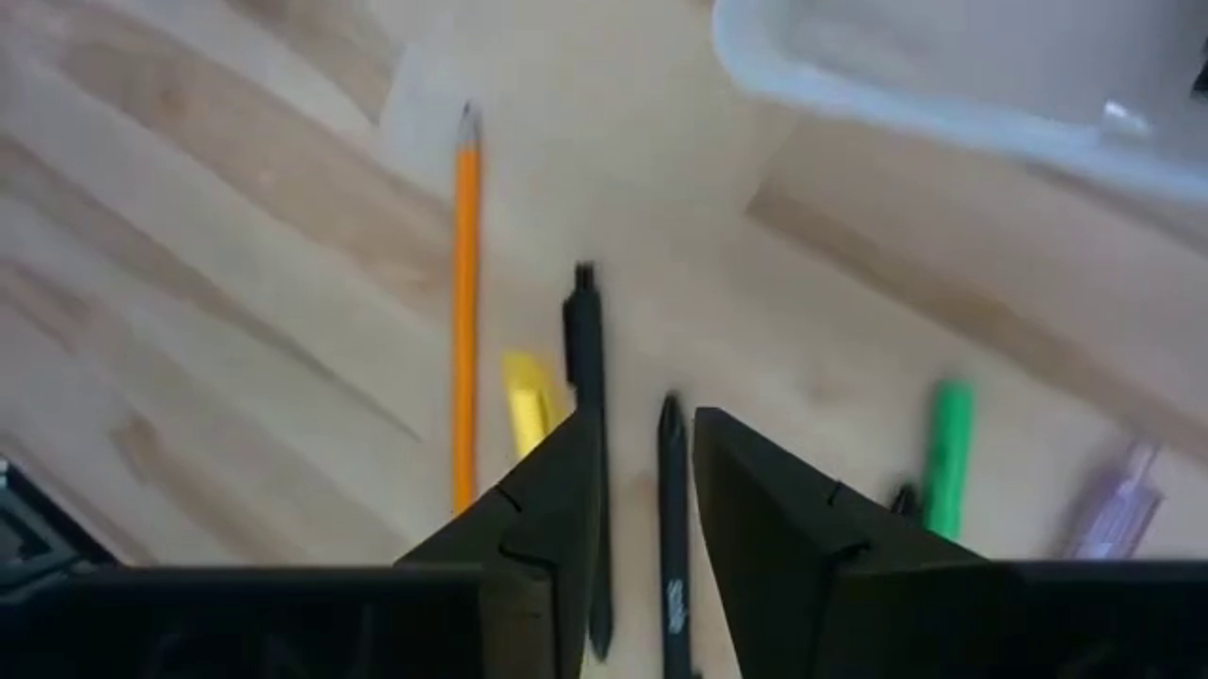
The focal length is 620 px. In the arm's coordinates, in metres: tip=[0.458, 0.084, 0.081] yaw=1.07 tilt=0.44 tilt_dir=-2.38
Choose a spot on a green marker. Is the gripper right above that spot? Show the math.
Green marker: pixel (954, 393)
Going straight down, the gripper lands at: (751, 339)
Error right in the picture ≈ 0.055 m
Error up in the picture ≈ -0.010 m
Picture right, in the arm's axes = (cos(yaw), sin(yaw)) = (cos(1.07), sin(1.07)) = (0.480, 0.877)
Picture up, in the arm's axes = (-sin(yaw), cos(yaw)) = (-0.877, 0.480)
Move = error right · picture right + error up · picture up = 0.055 · (0.480, 0.877) + (-0.010) · (-0.877, 0.480) = (0.035, 0.043) m
Goal = tip + move = (0.458, 0.084) + (0.035, 0.043) = (0.493, 0.127) m
Length of the move = √(0.035² + 0.043²) = 0.055 m
Lined up (within 0.02 m)? 0.055 ≥ 0.02, so no
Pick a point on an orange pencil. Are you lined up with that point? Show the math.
Orange pencil: pixel (467, 197)
Going straight down, the gripper lands at: (751, 339)
Error right in the picture ≈ -0.096 m
Error up in the picture ≈ 0.041 m
Picture right, in the arm's axes = (cos(yaw), sin(yaw)) = (cos(1.07), sin(1.07)) = (0.480, 0.877)
Picture up, in the arm's axes = (-sin(yaw), cos(yaw)) = (-0.877, 0.480)
Move = error right · picture right + error up · picture up = -0.096 · (0.480, 0.877) + 0.041 · (-0.877, 0.480) = (-0.082, -0.065) m
Goal = tip + move = (0.458, 0.084) + (-0.082, -0.065) = (0.376, 0.019) m
Length of the move = √((-0.082)² + (-0.065)²) = 0.105 m
Lined up (within 0.02 m)? 0.105 ≥ 0.02, so no
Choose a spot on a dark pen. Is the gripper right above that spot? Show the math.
Dark pen: pixel (580, 308)
Going straight down, the gripper lands at: (751, 339)
Error right in the picture ≈ -0.053 m
Error up in the picture ≈ 0.007 m
Picture right, in the arm's axes = (cos(yaw), sin(yaw)) = (cos(1.07), sin(1.07)) = (0.480, 0.877)
Picture up, in the arm's axes = (-sin(yaw), cos(yaw)) = (-0.877, 0.480)
Move = error right · picture right + error up · picture up = -0.053 · (0.480, 0.877) + 0.007 · (-0.877, 0.480) = (-0.032, -0.043) m
Goal = tip + move = (0.458, 0.084) + (-0.032, -0.043) = (0.426, 0.041) m
Length of the move = √((-0.032)² + (-0.043)²) = 0.054 m
Lined up (within 0.02 m)? 0.054 ≥ 0.02, so no
